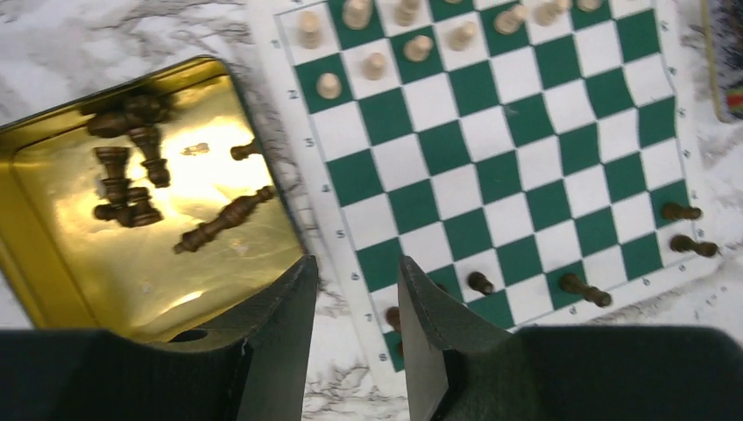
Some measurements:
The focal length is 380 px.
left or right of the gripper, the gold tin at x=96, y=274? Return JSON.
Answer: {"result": "left"}
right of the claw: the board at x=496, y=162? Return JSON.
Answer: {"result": true}
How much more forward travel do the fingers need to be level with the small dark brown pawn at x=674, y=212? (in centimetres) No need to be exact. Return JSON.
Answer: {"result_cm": 13}
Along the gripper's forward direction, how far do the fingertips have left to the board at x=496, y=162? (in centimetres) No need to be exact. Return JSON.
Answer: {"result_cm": 15}
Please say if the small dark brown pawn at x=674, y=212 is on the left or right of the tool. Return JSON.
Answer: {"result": "right"}
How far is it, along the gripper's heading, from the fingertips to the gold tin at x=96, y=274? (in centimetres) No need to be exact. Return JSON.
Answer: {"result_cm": 7}
